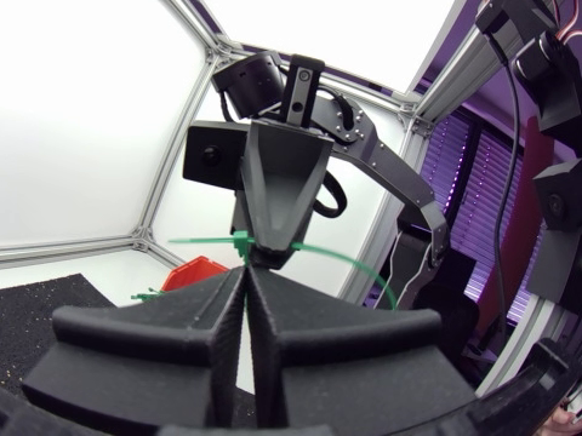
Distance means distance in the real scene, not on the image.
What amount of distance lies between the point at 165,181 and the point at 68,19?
2.082 feet

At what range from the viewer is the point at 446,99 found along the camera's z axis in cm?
55.7

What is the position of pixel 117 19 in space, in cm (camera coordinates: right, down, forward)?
(-37.5, -44.9, 40.6)

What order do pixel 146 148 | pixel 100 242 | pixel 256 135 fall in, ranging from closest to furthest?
pixel 256 135
pixel 100 242
pixel 146 148

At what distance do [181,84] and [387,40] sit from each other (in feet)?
2.11

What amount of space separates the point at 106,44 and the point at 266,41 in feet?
1.52

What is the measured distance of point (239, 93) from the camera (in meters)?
0.23

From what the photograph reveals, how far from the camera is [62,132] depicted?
0.43m

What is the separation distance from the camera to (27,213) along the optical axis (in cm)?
41.1

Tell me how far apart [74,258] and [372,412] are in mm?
803

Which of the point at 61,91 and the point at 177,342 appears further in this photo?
the point at 61,91

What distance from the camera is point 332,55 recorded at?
25.97 inches

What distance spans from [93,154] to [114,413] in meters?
0.74

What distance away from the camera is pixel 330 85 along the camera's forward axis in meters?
0.79

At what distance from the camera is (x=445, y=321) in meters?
1.13

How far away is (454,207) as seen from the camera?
7.428ft

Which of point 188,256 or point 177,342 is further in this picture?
point 188,256

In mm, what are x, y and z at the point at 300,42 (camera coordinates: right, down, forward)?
(43, -480, 651)

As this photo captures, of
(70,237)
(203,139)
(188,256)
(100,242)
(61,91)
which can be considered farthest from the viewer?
(188,256)

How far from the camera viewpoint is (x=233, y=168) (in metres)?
0.20

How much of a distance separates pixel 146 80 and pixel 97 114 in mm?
182

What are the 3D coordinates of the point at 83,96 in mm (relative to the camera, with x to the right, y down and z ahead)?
(-458, -272, 441)
